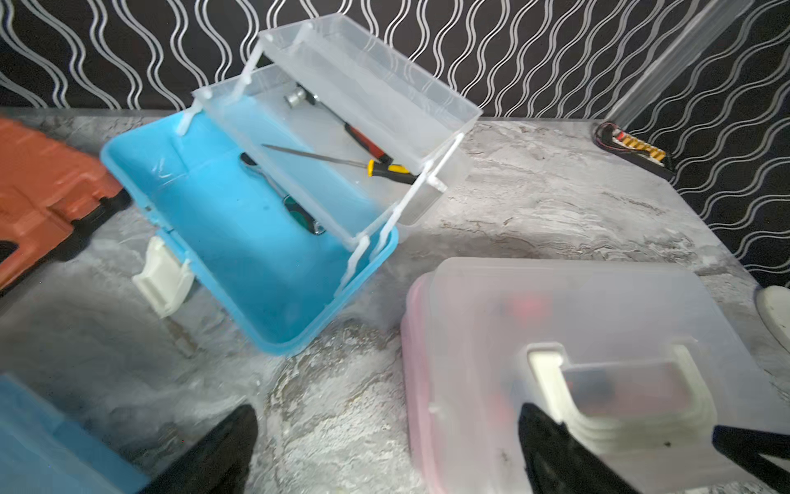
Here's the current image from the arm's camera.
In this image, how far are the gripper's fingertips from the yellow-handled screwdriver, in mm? About 243 millimeters.
